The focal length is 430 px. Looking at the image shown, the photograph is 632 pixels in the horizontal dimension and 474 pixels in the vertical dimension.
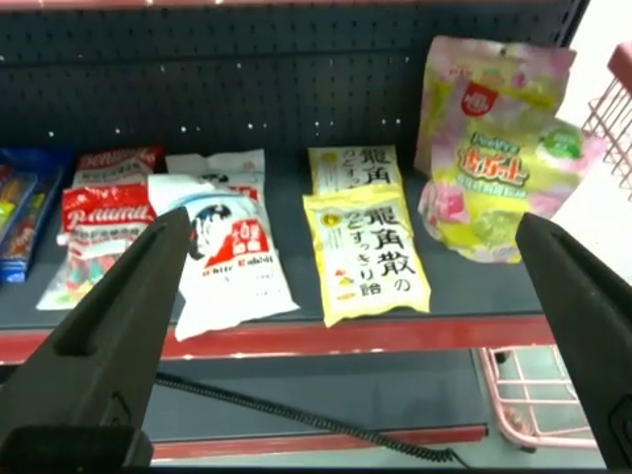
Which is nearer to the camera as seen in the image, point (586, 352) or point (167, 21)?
point (586, 352)

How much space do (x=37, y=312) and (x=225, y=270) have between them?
196mm

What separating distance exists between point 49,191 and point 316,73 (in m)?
0.346

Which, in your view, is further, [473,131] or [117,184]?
[117,184]

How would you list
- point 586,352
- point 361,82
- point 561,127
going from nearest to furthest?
point 586,352, point 561,127, point 361,82

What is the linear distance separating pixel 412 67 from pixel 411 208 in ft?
0.520

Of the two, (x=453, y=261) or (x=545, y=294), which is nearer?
(x=545, y=294)

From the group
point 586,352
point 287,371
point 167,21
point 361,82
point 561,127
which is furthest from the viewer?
point 287,371

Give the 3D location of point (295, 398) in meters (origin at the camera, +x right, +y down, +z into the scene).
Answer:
(-0.033, 0.256, 0.684)

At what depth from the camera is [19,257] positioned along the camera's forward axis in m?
0.466

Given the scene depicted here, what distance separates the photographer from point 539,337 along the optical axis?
448mm

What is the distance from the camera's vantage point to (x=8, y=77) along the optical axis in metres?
0.482

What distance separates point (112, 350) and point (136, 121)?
512 millimetres

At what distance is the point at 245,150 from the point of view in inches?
22.46

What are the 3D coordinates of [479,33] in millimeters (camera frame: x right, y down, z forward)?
(171, -213, 454)

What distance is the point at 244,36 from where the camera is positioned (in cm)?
45.6

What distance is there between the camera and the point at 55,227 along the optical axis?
50.5cm

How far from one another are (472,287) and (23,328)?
45.2 centimetres

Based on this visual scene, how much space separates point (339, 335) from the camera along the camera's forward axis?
16.64 inches

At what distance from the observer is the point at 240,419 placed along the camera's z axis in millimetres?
665

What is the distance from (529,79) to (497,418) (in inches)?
20.31

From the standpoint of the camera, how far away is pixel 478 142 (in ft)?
1.319

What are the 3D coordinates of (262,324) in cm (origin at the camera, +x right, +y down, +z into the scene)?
(-5.1, 8.4, 41.6)
